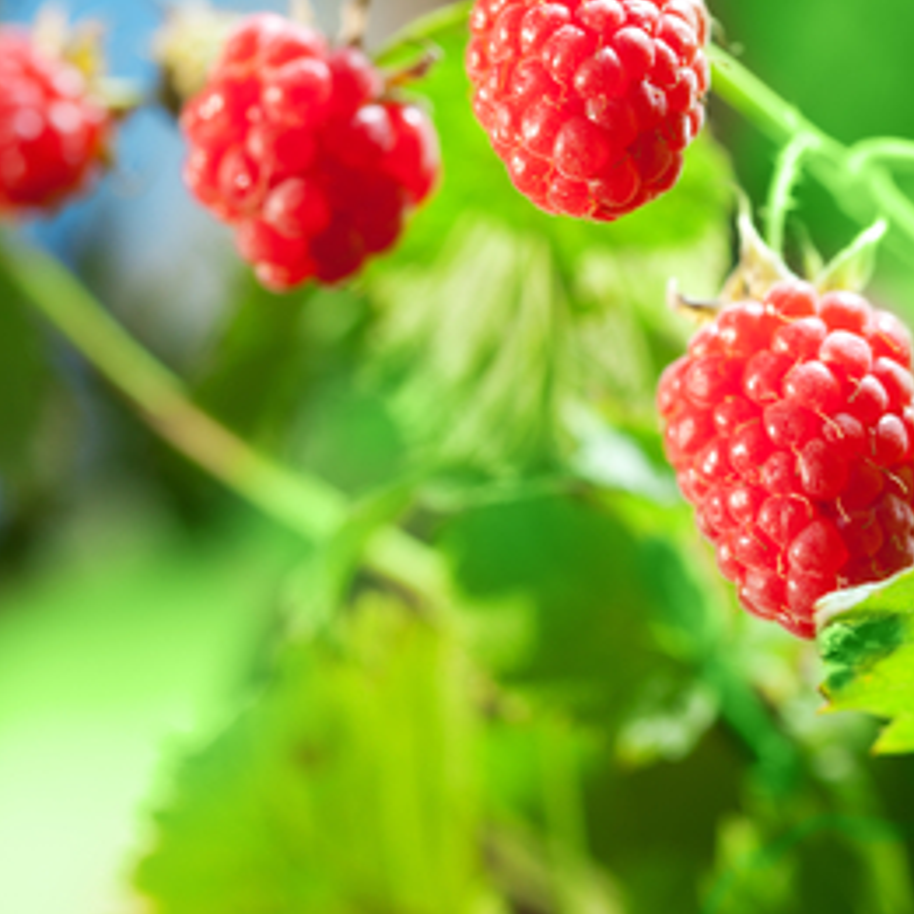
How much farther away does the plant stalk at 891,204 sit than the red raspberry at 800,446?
1.2 in more distance.
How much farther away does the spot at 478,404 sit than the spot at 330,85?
2.5 in more distance.
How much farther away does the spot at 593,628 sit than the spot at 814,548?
3.3 in more distance.
